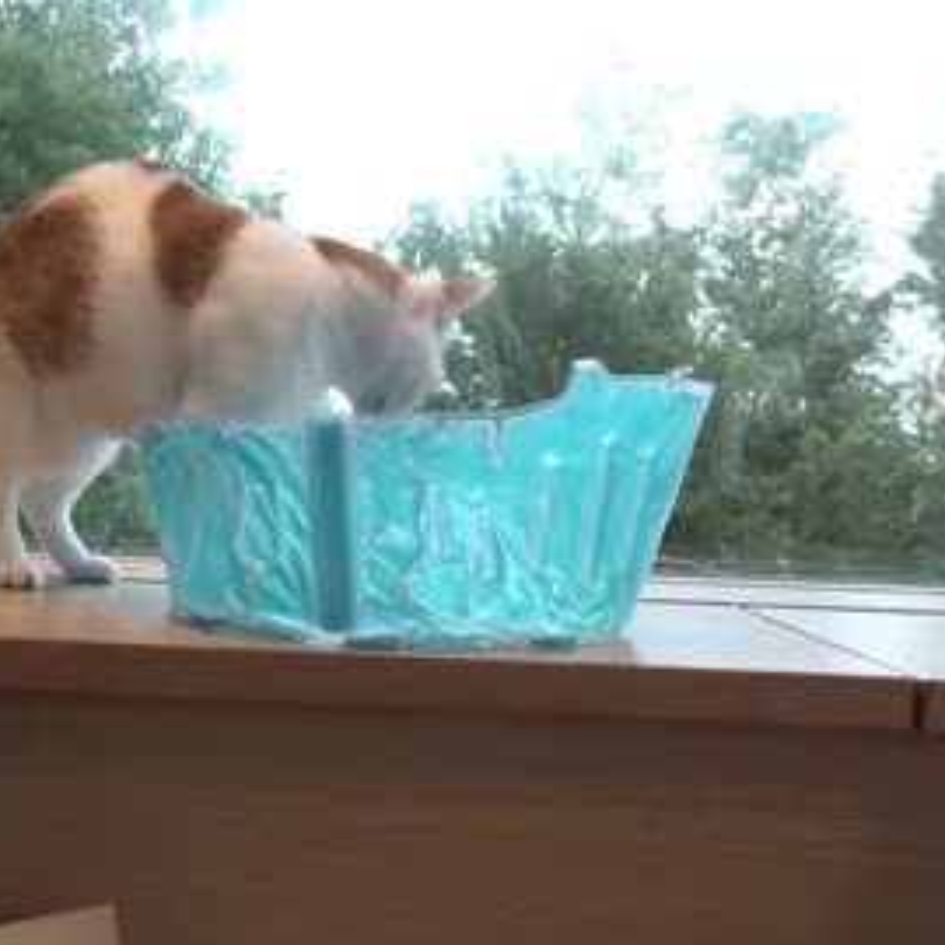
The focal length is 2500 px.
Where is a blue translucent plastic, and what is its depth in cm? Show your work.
Location: (428, 516)
Endpoints: (162, 544), (673, 495)
Apparent span = √((673 - 162)² + (544 - 495)²) = 513 px
True span ≈ 29.8 cm
Distance = focal length · true span / apparent span = 2500 · 29.8 / 513 = 145.2 cm
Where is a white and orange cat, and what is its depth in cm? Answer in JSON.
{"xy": [141, 344], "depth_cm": 161.5}
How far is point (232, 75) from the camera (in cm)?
187.8
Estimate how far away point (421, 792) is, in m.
1.423
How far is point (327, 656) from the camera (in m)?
1.391
